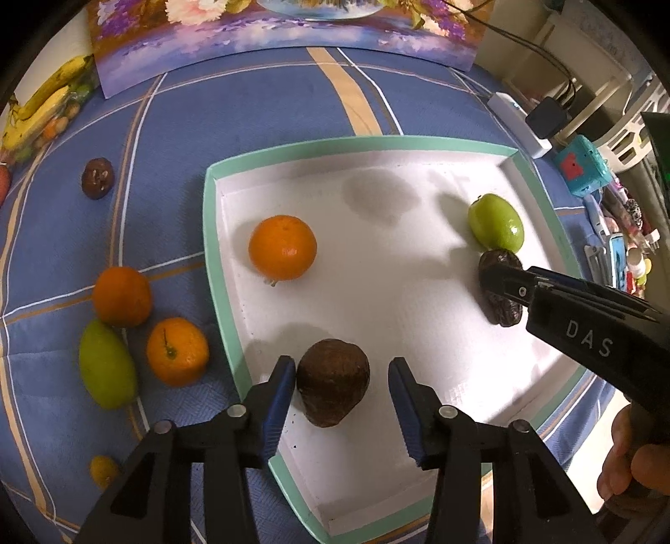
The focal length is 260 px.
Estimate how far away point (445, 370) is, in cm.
14.7
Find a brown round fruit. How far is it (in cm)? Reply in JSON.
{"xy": [333, 383], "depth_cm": 10.5}
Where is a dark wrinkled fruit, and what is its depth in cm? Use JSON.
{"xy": [508, 312], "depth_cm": 14.5}
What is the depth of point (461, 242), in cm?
17.2
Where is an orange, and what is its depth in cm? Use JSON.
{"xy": [283, 247], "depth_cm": 11.7}
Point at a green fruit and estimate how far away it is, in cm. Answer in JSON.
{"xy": [496, 222], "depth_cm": 14.7}
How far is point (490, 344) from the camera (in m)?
0.157
